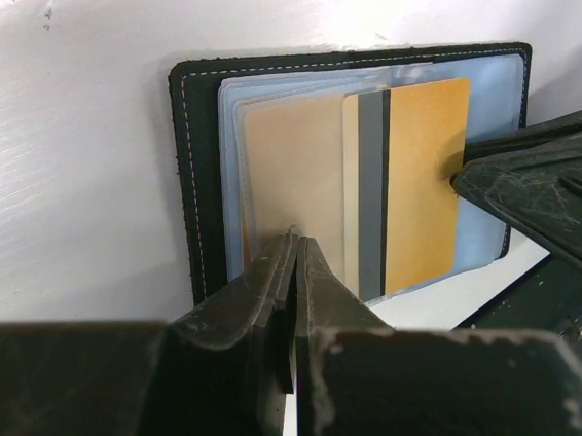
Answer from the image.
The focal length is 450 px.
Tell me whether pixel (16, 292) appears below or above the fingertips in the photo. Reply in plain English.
Pixel (16, 292) appears below the fingertips in the photo.
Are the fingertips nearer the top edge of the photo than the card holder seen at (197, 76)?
No.
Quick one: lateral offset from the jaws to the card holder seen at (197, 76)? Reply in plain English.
Lining my fingers up with the card holder takes a sideways move of 2.7 centimetres to the left.
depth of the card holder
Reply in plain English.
The scene depth at the card holder is 12.4 centimetres.
